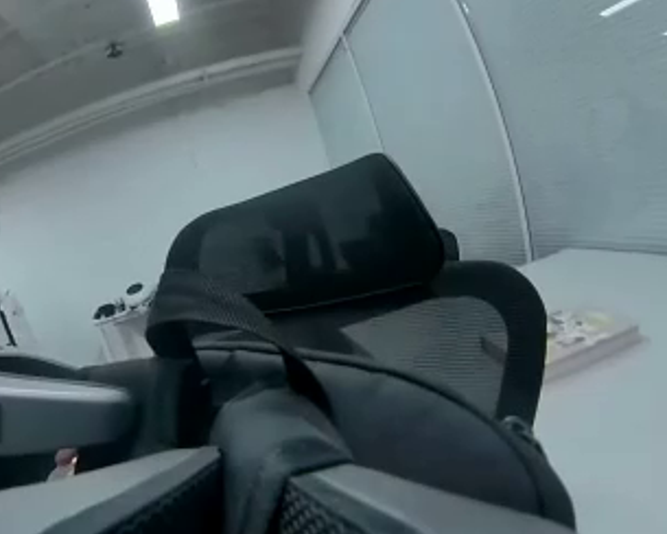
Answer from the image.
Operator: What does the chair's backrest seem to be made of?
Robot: Black mesh in a plastic frame.
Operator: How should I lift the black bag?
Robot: Grip it by its top strap.
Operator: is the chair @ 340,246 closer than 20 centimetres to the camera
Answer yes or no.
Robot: No
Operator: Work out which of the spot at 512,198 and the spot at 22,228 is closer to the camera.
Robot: The spot at 512,198
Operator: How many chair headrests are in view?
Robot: There is one chair headrest in view.
